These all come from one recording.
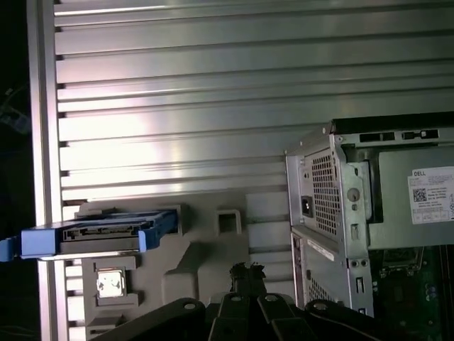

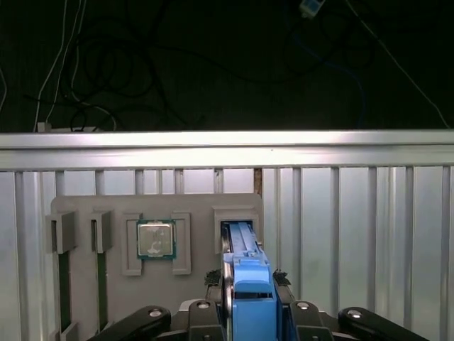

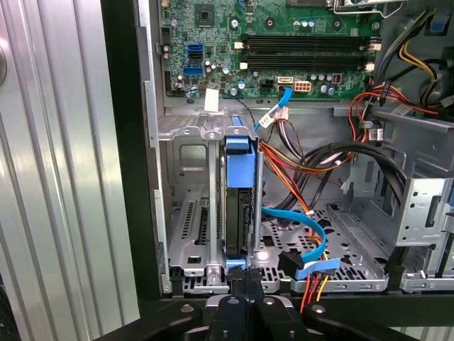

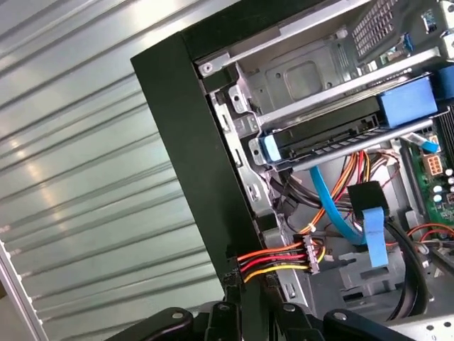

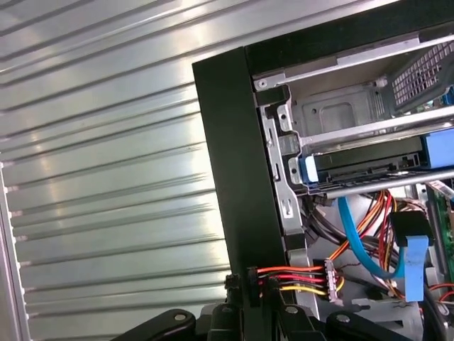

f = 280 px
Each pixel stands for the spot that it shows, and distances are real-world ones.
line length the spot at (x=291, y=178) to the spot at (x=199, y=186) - 20.0 centimetres
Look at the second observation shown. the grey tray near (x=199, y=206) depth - 27.9 centimetres
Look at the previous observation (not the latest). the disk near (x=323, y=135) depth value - 17.5 centimetres
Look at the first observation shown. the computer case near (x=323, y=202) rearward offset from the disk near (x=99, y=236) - 6.4 centimetres
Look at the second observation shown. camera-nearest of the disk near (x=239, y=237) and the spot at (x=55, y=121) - The disk near (x=239, y=237)
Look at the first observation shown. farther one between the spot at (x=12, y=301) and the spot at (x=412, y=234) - The spot at (x=12, y=301)
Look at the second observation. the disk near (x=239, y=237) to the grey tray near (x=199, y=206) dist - 8.9 centimetres
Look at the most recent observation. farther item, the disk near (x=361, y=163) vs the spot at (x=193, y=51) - The spot at (x=193, y=51)
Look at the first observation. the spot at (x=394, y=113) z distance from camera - 38.1 centimetres
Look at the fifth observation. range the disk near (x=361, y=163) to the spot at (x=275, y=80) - 7.6 centimetres
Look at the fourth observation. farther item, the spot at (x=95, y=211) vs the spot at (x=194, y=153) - The spot at (x=95, y=211)
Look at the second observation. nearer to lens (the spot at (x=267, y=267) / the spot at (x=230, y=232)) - The spot at (x=267, y=267)
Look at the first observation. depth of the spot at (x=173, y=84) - 38.1 centimetres
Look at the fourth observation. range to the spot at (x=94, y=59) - 35.7 centimetres
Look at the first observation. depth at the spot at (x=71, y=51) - 38.1 centimetres
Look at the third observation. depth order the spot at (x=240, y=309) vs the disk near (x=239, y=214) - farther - The disk near (x=239, y=214)
